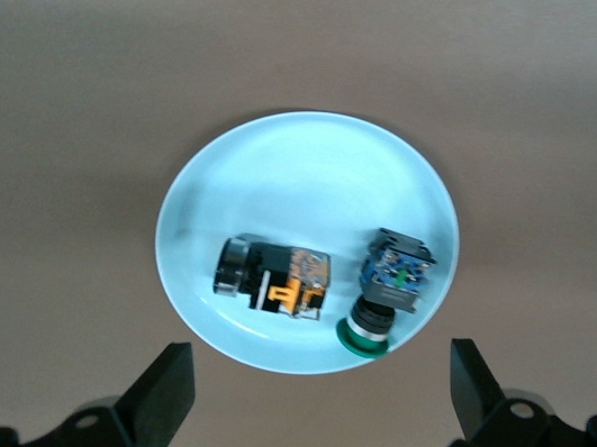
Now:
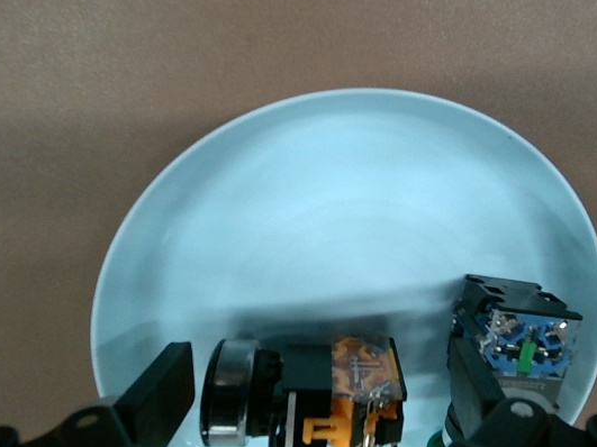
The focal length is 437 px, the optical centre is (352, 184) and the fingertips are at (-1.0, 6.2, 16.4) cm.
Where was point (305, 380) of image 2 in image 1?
[274, 266]
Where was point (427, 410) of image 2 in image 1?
[343, 303]
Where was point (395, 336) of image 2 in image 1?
[331, 254]
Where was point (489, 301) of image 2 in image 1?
[386, 244]
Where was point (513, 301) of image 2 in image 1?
[401, 247]
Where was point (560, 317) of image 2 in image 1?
[425, 260]
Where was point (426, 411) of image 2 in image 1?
[342, 304]
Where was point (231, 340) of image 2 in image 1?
[234, 239]
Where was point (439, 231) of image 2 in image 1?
[369, 199]
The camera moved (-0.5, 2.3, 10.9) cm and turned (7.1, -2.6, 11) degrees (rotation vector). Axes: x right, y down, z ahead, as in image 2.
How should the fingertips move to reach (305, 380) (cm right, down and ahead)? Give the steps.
Match in image 1: (274, 266)
Lens distortion: small
With the camera's turn undone = (274, 266) rotated by (-7.1, 2.6, -11) degrees = (315, 335)
Shift in y = 335 - 380 = -45 px
Pixels from centre = 335 - 184 = 151 px
Depth = (focal length × move down - pixels from centre × move ahead) / shift = (437 × 2.3 - 151 × 10.9) / (-45) = (1005.1 - 1645.9) / (-45) = -640.8 / (-45) = 14.2 cm
Right of the camera = (x - centre x) × depth / focal length = (305 - 352) × 14.2 / 437 = -1.5 cm
Down from the camera = (y - centre y) × depth / focal length = (380 - 184) × 14.2 / 437 = 6.4 cm
From the fingertips = (right, down, depth) - fingertips = (-1.5, 6.4, 14.2) - (-1.0, 6.2, 16.4) = (-0.5, 0.2, -2.2) cm
Would closing now pinch that exact spot? yes
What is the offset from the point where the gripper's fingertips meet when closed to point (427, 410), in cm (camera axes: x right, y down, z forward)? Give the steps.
Match in image 1: (343, 303)
Lens distortion: small
With the camera's turn undone = (343, 303) rotated by (-7.1, 2.6, -11) degrees = (392, 361)
Shift in y = 361 - 410 = -49 px
Pixels from centre = 361 - 184 = 177 px
Depth = (focal length × move down - pixels from centre × move ahead) / shift = (437 × 2.3 - 177 × 10.9) / (-49) = (1005.1 - 1929.3) / (-49) = -924.2 / (-49) = 18.9 cm
Right of the camera = (x - centre x) × depth / focal length = (427 - 352) × 18.9 / 437 = 3.2 cm
Down from the camera = (y - centre y) × depth / focal length = (410 - 184) × 18.9 / 437 = 9.8 cm
From the fingertips = (right, down, depth) - fingertips = (3.2, 9.8, 18.9) - (-1.0, 6.2, 16.4) = (4.2, 3.6, 2.5) cm
Would closing now pinch that exact spot? no
